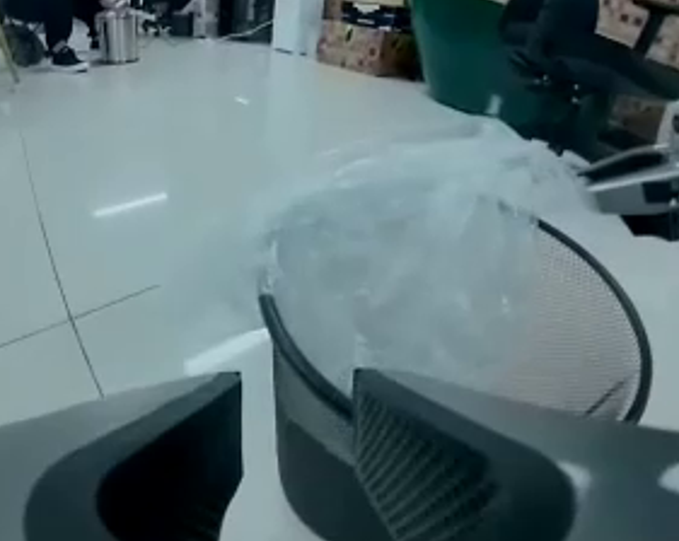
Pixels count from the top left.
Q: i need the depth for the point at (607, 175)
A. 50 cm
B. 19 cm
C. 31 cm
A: C
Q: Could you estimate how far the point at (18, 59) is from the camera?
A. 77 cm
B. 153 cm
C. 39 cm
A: B
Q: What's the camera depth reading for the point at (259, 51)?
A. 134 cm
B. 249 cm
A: B
